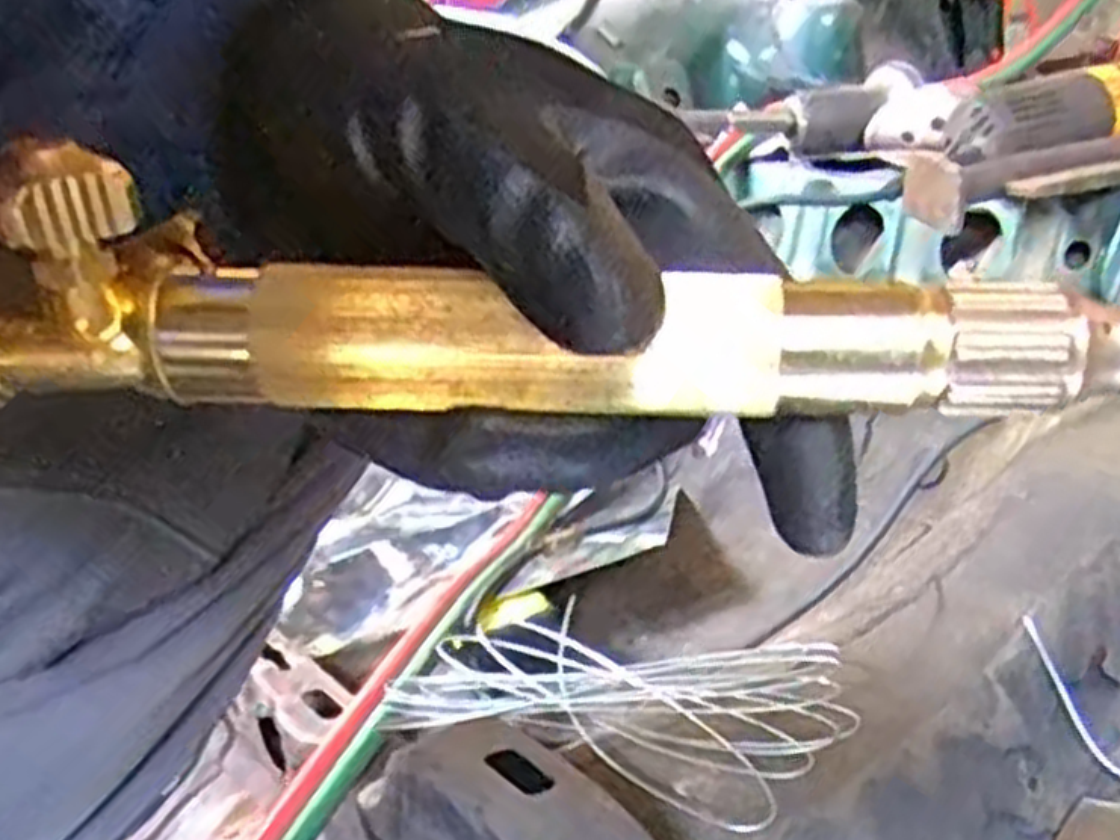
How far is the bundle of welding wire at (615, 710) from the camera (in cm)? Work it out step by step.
Endpoints: (390, 689), (843, 740)
Physical span ≈ 21.7 cm
Apparent span = √((843 − 390)² + (740 − 689)²) = 456 px
Focal length ≈ 1110 px
Depth = focal length × physical span / apparent span = 1110 × 21.7 / 456 = 52.8 cm
